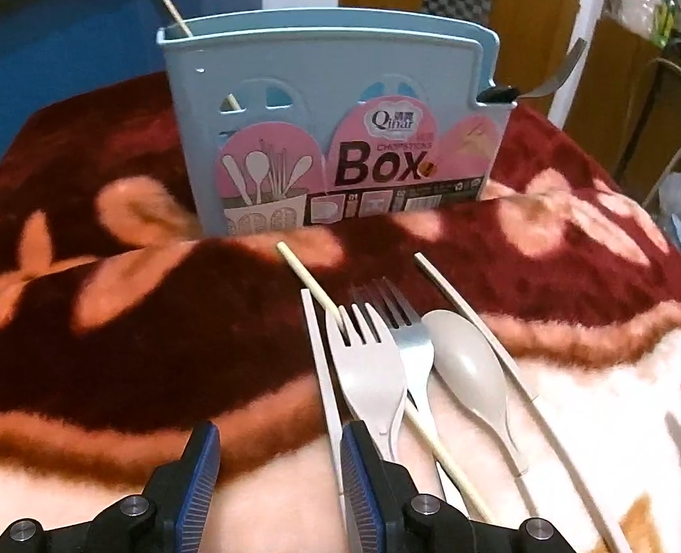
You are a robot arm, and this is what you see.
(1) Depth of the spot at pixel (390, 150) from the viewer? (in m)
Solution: 0.190
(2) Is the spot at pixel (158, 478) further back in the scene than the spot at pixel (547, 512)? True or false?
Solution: False
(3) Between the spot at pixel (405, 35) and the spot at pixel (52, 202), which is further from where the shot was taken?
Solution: spot at pixel (52, 202)
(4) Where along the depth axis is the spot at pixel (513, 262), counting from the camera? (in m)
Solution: 0.202
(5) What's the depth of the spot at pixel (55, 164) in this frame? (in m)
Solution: 0.245
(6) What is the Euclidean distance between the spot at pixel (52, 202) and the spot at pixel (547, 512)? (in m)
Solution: 0.332
